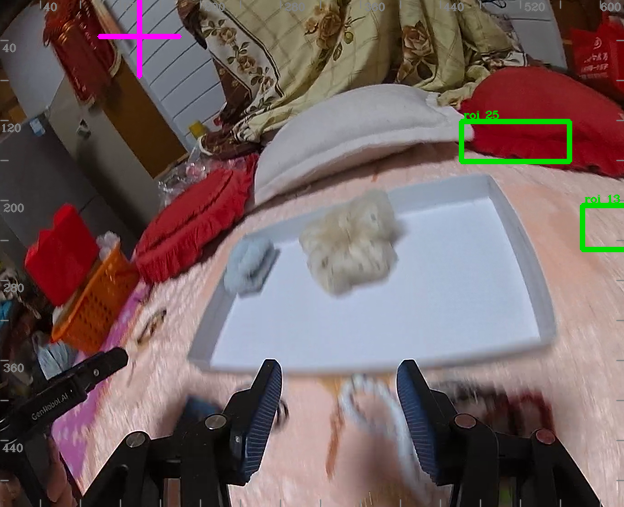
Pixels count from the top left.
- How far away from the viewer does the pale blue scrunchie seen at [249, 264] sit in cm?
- 33.6 cm
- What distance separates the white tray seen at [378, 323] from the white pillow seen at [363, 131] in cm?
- 29.4 cm
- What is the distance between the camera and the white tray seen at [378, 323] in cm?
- 22.8 cm
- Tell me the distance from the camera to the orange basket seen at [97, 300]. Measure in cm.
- 54.1 cm
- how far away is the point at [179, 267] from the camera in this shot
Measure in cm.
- 48.1 cm
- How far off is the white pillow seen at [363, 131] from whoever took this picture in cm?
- 39.1 cm
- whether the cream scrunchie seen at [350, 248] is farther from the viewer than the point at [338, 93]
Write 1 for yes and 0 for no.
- 0
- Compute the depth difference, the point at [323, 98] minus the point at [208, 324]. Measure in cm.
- 47.3 cm
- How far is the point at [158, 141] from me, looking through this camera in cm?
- 125.0 cm
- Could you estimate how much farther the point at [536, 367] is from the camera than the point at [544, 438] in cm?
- 8.7 cm
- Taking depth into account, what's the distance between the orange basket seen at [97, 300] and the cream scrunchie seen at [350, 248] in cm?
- 63.5 cm
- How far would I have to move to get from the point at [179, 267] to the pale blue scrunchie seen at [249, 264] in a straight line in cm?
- 22.4 cm
